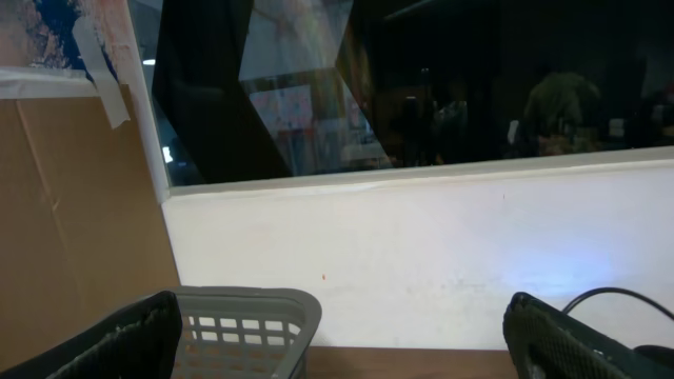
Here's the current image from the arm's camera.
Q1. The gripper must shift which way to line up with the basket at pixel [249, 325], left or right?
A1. left

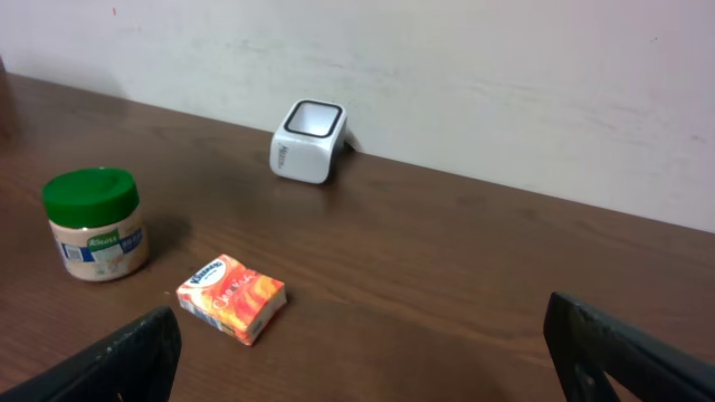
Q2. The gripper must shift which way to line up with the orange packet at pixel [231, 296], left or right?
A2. left

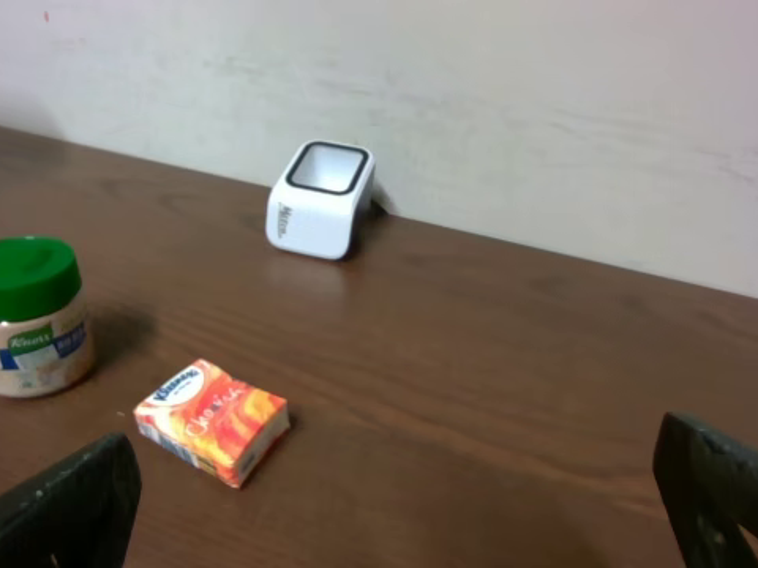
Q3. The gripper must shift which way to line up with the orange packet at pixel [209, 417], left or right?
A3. left

